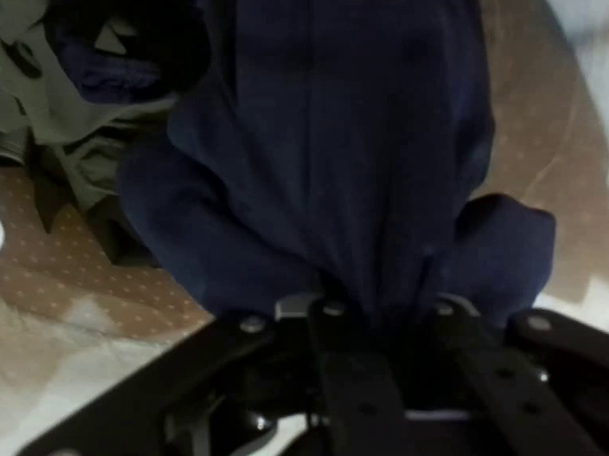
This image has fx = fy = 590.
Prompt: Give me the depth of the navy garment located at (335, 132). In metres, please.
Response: 0.140 m.

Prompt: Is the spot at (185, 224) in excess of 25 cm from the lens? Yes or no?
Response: No.

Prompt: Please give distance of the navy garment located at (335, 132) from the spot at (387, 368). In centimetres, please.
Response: 6.1 cm.

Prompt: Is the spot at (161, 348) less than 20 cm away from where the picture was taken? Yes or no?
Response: No.

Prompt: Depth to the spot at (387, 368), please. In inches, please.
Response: 4.0 in.

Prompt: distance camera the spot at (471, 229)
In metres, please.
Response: 0.150 m.

